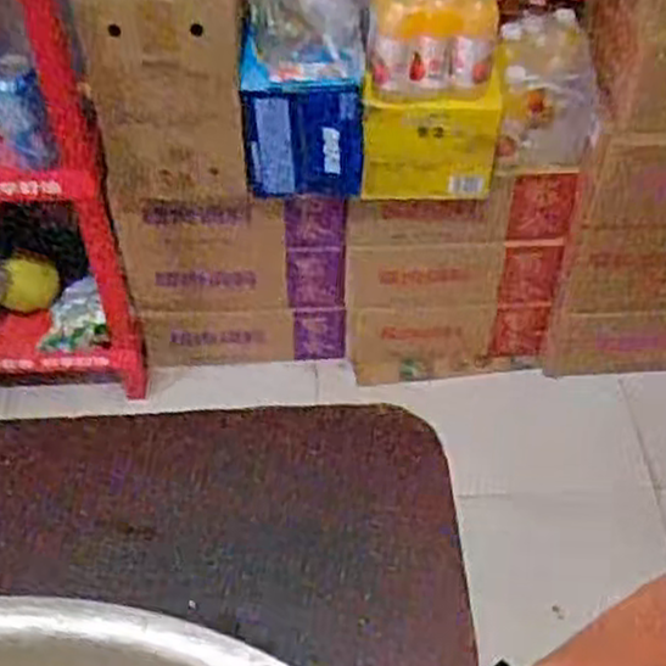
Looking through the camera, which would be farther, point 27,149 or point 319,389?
point 319,389

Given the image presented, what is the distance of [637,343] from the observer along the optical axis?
166.8 cm

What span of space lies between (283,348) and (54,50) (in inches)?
26.25

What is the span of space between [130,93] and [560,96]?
606 millimetres

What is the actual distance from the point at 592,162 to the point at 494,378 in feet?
1.625

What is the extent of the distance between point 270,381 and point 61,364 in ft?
1.239

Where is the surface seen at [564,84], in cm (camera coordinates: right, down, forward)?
(33.6, -35.9, 139.4)

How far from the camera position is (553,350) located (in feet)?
5.553

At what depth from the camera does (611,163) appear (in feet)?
4.510

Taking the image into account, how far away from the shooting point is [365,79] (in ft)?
4.221

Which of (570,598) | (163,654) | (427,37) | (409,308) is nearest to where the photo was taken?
(163,654)

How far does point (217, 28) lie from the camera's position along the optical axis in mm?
1207

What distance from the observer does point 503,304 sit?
1.635 m

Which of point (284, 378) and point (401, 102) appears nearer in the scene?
point (401, 102)

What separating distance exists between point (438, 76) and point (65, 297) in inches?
29.75

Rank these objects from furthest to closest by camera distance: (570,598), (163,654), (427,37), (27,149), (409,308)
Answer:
(409,308), (570,598), (27,149), (427,37), (163,654)

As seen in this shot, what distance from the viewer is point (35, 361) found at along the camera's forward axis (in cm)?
159.7

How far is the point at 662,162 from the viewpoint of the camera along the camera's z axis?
1380 mm

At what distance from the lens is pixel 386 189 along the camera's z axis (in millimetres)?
1423

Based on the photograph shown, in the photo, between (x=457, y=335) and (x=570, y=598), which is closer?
(x=570, y=598)

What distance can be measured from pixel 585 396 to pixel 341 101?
78.2 centimetres

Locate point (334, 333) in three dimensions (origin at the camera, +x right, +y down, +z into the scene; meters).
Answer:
(0.002, 0.001, 1.687)

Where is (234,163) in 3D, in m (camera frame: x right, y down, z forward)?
(-0.143, -0.243, 1.376)
